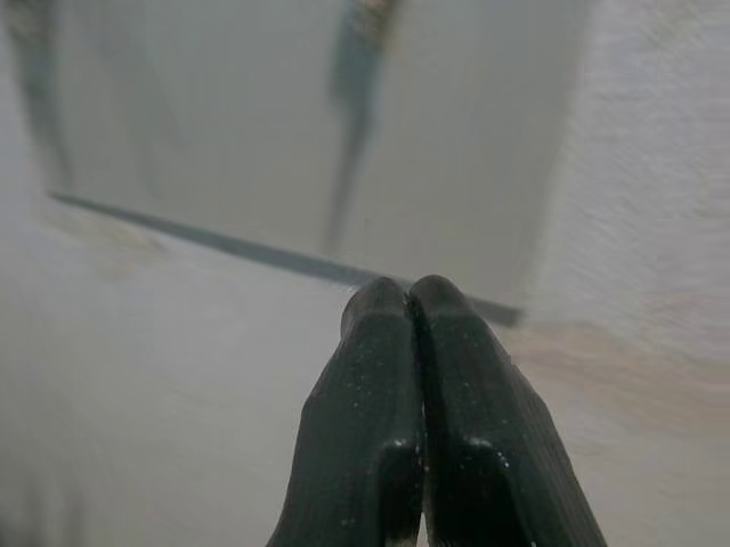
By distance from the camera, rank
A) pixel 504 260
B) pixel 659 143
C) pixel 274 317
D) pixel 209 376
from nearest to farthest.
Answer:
pixel 659 143
pixel 504 260
pixel 274 317
pixel 209 376

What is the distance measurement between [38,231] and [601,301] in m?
0.346

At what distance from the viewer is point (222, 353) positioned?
0.278 metres

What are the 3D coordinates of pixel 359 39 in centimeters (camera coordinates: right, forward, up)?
(-0.1, 16.4, 8.1)

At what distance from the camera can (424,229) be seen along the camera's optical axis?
0.182 m

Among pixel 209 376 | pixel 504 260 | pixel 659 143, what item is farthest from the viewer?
pixel 209 376

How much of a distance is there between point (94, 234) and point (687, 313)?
30.9 centimetres

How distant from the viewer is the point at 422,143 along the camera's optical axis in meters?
0.169

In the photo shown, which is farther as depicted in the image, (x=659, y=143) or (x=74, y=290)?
(x=74, y=290)

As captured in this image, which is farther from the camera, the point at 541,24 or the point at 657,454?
the point at 657,454

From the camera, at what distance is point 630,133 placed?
0.140m

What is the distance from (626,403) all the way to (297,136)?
16.7 cm

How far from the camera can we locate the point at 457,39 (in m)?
0.149

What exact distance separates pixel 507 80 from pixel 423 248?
6.8 centimetres

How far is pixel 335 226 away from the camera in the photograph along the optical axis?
201 mm

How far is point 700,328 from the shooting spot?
15.4 centimetres

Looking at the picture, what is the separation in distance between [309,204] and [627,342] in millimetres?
135

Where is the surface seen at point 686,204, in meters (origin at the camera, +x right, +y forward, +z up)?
(0.099, 0.141, 0.020)

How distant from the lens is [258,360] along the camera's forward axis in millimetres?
265

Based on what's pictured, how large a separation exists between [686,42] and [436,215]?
89 millimetres

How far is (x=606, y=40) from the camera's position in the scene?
134mm

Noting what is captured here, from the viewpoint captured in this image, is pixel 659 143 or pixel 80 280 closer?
pixel 659 143

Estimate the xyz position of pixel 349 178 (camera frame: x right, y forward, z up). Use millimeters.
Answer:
(-5, 189, 36)
